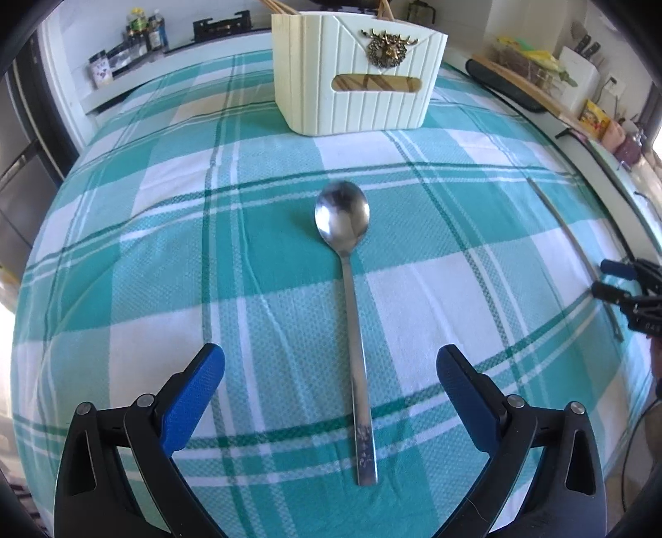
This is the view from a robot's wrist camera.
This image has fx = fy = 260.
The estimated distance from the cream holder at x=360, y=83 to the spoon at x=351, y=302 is 192mm.
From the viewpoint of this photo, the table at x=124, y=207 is 172mm away.
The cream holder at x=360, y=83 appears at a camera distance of 181mm.
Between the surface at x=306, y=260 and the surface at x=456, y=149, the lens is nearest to the surface at x=306, y=260.
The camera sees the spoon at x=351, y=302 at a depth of 141mm.
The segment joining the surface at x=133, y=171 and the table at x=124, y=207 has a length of 58mm.
